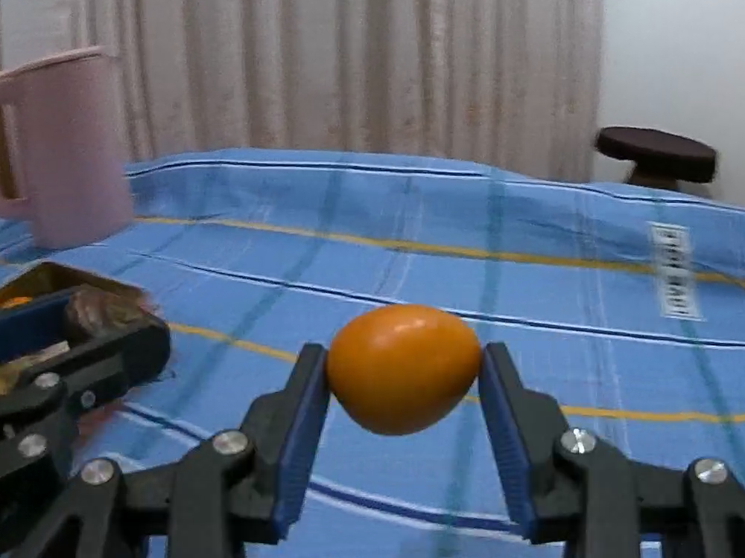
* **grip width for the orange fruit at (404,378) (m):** 0.04
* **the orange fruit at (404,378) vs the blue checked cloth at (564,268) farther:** blue checked cloth
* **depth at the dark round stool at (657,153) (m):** 1.73
